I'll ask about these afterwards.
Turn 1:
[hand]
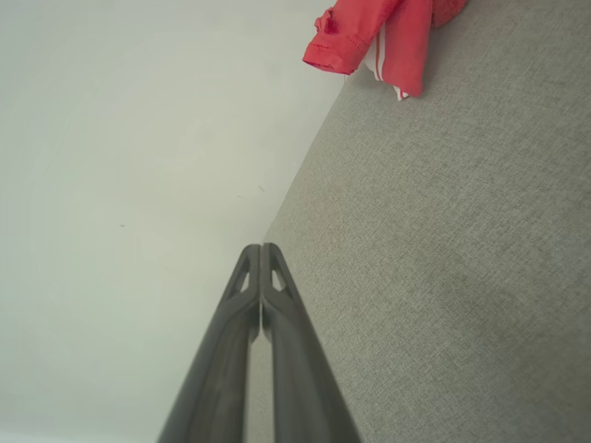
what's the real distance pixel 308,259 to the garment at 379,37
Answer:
~21.0 centimetres
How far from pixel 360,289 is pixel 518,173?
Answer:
~12.2 centimetres
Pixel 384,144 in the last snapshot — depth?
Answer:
~28.0 centimetres
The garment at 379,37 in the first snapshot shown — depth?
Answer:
~26.3 centimetres
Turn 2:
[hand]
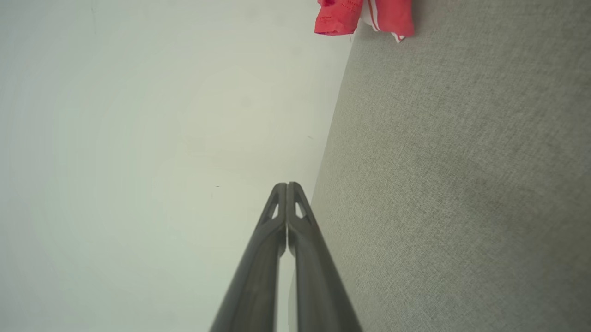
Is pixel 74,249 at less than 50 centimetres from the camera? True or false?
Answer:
false
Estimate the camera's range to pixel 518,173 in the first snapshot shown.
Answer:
~16.6 centimetres
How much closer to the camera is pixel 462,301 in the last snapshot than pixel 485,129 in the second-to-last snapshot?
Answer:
4.8 centimetres
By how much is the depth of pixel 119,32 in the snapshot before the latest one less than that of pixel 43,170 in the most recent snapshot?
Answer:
12.8 centimetres
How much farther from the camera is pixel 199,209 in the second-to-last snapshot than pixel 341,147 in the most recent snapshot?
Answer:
20.3 centimetres
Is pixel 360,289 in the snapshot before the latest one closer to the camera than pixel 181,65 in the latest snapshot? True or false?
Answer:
true
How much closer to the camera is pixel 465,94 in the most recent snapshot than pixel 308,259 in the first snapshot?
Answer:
17.8 centimetres
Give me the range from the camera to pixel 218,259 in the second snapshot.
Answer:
~81.1 centimetres
